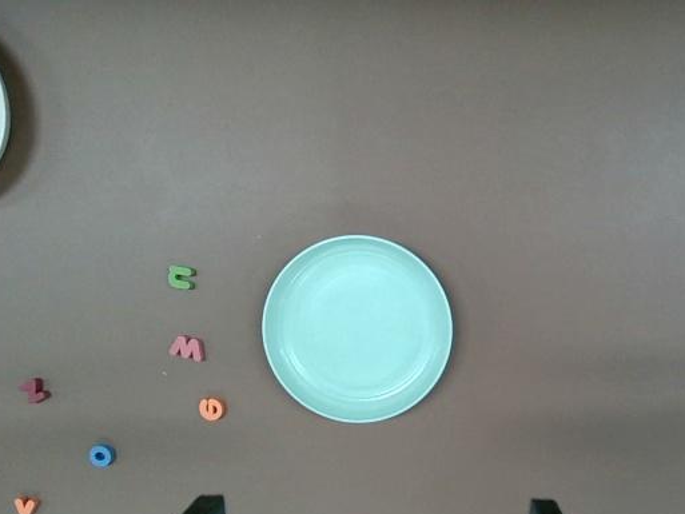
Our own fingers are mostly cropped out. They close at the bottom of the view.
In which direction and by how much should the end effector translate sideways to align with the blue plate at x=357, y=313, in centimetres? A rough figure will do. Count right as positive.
-5
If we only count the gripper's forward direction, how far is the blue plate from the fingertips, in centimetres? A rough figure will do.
40
